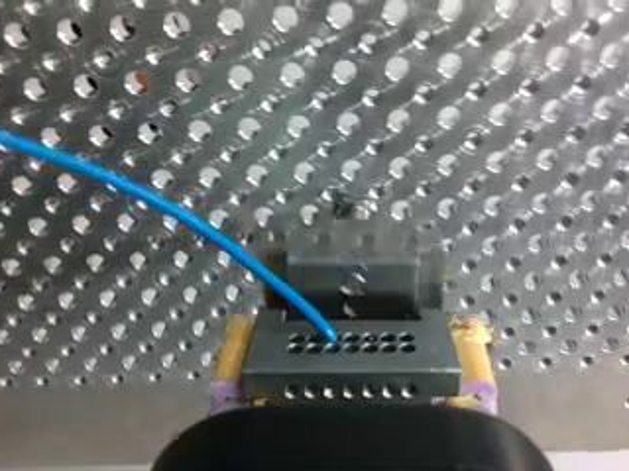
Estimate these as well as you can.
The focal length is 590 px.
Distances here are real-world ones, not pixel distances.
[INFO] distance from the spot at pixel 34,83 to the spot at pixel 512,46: 0.182 meters
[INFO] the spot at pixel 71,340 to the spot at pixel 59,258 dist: 0.049 meters
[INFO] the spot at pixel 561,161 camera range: 0.238 meters
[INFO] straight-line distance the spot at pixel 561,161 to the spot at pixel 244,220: 0.135 meters
